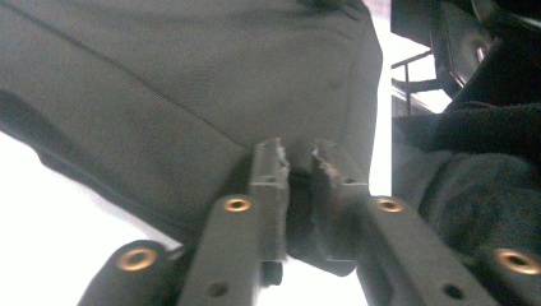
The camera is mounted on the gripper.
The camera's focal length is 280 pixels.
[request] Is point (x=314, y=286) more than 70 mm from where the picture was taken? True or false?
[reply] true
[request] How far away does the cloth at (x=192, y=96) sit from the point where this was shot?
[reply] 120 mm
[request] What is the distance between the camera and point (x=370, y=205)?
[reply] 71 mm
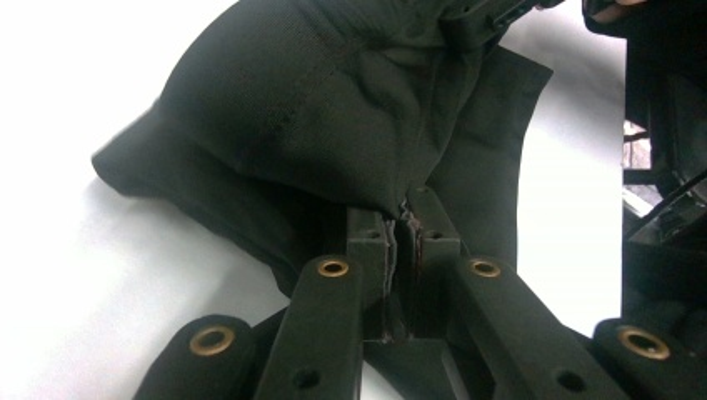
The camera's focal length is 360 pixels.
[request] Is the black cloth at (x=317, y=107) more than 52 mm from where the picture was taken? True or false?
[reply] true
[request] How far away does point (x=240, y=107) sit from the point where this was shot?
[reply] 91 mm
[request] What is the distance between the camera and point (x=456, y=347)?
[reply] 74 mm
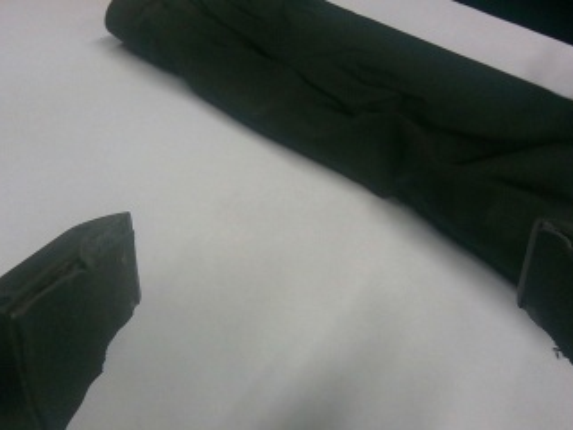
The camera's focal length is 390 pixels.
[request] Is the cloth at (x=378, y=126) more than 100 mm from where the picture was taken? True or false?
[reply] true
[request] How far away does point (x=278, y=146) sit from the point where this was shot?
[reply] 231 mm
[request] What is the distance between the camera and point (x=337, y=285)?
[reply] 174 mm
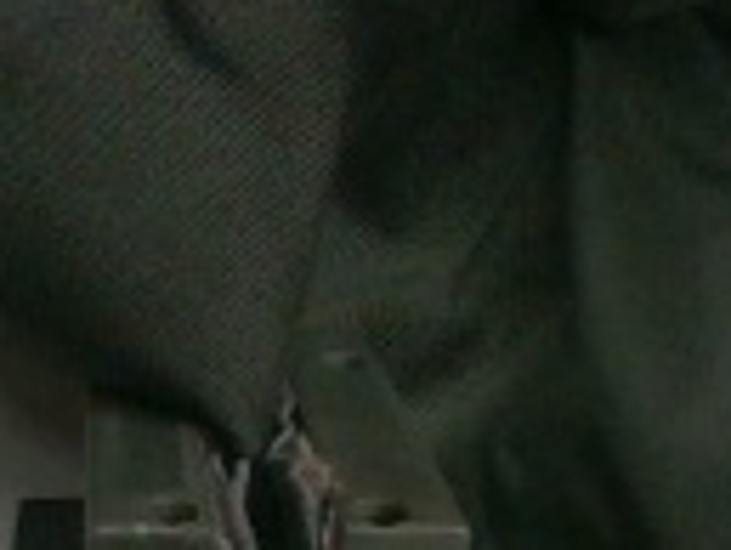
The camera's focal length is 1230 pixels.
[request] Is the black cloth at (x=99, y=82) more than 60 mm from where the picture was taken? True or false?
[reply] true
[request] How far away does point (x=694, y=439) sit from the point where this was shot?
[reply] 191 mm
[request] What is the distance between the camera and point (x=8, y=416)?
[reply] 137 mm
